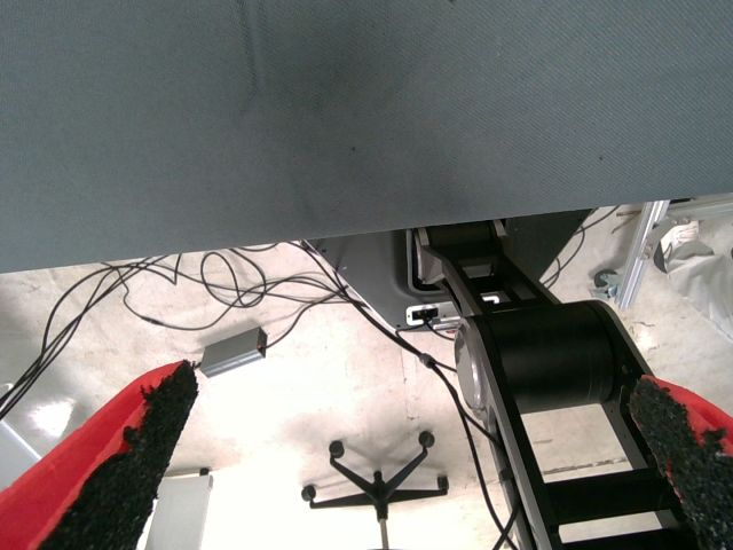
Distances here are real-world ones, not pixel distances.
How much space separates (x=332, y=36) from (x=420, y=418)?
1.71m

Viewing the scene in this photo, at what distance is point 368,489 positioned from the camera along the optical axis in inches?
72.24

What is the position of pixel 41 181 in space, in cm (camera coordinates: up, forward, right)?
(3.9, 17.3, -13.1)

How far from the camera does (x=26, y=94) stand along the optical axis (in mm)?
154

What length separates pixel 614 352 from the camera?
1.550ft

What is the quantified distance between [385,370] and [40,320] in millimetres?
1051

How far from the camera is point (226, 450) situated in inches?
68.81

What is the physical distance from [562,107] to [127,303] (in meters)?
1.36

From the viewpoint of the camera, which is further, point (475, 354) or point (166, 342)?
point (166, 342)

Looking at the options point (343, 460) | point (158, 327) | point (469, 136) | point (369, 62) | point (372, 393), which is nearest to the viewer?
point (369, 62)

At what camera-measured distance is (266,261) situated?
1241 mm

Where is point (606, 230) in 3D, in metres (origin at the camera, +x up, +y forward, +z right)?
(0.139, 1.265, 0.664)

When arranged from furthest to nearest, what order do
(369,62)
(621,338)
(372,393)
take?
(372,393) > (621,338) > (369,62)

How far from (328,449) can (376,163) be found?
1.79 m

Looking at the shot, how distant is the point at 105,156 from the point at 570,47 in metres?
0.18

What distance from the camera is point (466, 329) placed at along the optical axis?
52.1 centimetres

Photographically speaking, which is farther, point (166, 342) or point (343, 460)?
point (343, 460)

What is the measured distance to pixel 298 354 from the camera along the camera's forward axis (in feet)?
4.76

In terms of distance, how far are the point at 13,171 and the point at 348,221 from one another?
132 mm

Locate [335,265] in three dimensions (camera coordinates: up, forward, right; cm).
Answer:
(2.9, 89.7, -7.9)

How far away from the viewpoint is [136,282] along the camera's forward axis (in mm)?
1240

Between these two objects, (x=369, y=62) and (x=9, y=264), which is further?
(x=9, y=264)

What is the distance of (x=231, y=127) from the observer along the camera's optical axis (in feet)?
0.55
